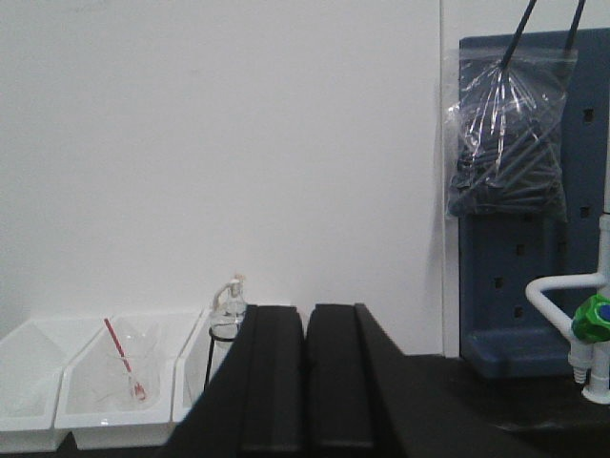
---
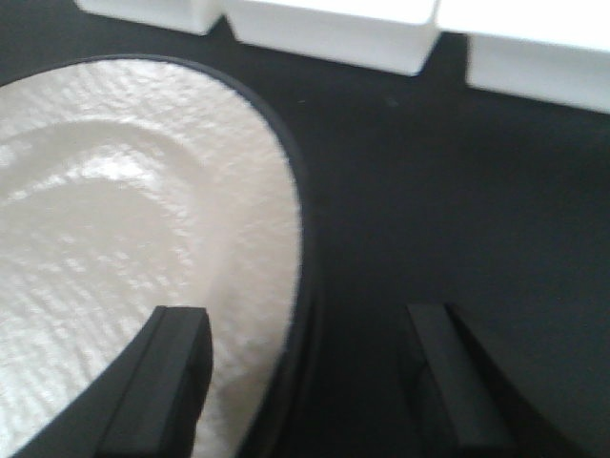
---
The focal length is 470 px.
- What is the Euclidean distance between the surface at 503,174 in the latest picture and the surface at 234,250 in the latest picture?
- The distance of the surface at 503,174 in the latest picture from the surface at 234,250 in the latest picture is about 15.3 centimetres.
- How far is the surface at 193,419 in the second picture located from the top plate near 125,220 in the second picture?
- The surface at 193,419 in the second picture and the top plate near 125,220 in the second picture sit about 12.6 centimetres from each other.
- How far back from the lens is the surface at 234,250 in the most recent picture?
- Measured from the camera, the surface at 234,250 in the most recent picture is 16.6 centimetres away.
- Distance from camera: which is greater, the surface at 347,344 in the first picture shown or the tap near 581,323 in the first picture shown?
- Comparing the surface at 347,344 in the first picture shown with the tap near 581,323 in the first picture shown, the object at greater depth is the tap near 581,323 in the first picture shown.
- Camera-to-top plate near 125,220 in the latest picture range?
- The top plate near 125,220 in the latest picture lies at roughly 19.7 centimetres from the camera.
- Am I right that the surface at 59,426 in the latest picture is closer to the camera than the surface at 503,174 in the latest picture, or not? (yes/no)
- Yes
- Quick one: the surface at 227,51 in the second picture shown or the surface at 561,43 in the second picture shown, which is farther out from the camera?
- Given the surface at 561,43 in the second picture shown and the surface at 227,51 in the second picture shown, the farther one from the lens is the surface at 227,51 in the second picture shown.
